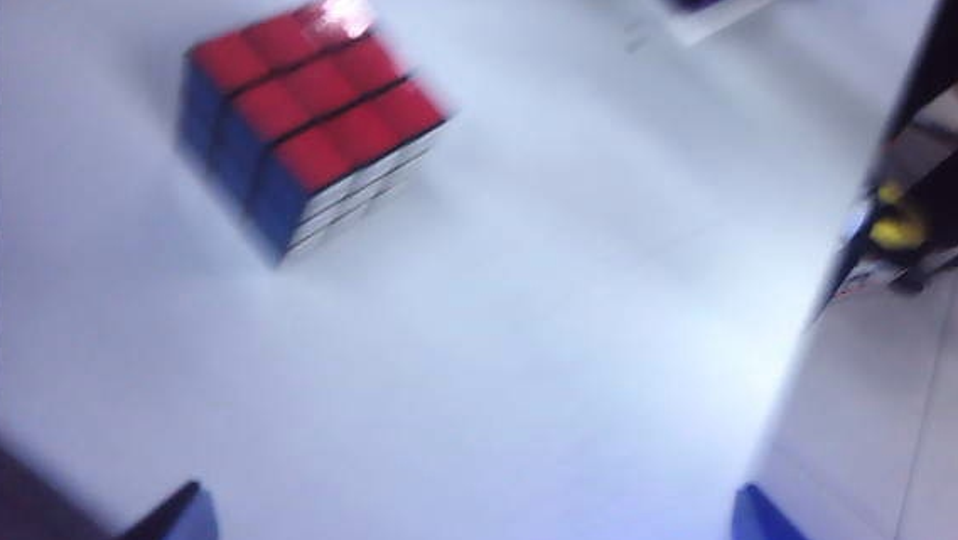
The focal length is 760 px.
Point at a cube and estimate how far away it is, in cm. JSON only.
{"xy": [306, 118], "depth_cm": 22.7}
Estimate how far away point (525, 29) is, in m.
0.366
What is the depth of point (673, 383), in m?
0.311
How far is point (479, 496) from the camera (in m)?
0.256
